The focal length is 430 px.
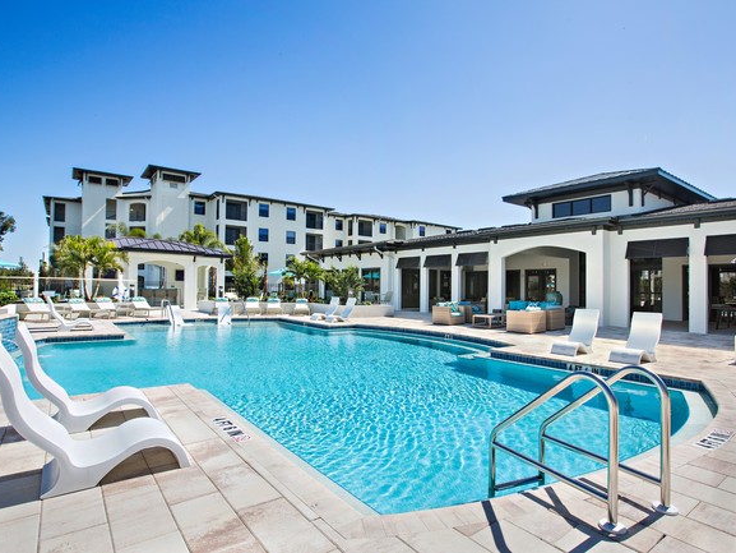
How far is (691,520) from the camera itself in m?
2.89

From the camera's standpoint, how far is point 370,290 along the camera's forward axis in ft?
89.2

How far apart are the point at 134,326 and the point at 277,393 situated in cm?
1243

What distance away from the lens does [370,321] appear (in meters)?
18.8

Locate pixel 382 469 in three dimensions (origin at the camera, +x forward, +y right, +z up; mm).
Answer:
(4717, 154, -2133)

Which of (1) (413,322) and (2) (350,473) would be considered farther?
(1) (413,322)

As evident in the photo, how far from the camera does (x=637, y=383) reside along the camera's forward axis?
818 cm

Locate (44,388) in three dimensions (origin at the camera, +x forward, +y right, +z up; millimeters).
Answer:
(4239, -3299, -1143)

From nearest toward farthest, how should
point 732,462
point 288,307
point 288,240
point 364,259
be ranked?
point 732,462
point 288,307
point 364,259
point 288,240

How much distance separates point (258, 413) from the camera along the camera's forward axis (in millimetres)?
6582

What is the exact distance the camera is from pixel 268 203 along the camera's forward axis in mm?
42356

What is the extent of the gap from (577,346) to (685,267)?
11.2m

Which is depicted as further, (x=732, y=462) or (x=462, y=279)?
(x=462, y=279)

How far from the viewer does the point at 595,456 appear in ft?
10.5

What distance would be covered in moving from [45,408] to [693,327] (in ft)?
55.9

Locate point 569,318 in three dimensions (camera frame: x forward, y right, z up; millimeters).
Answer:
(17682, 8250, -1727)

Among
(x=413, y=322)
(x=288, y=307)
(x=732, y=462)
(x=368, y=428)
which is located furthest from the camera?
(x=288, y=307)

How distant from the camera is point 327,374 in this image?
9306 millimetres

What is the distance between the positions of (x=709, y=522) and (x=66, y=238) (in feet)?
97.3

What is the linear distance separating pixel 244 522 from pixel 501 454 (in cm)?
337

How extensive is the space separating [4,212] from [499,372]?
68.8m

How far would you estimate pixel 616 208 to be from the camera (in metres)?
18.2

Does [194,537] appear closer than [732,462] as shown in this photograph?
Yes
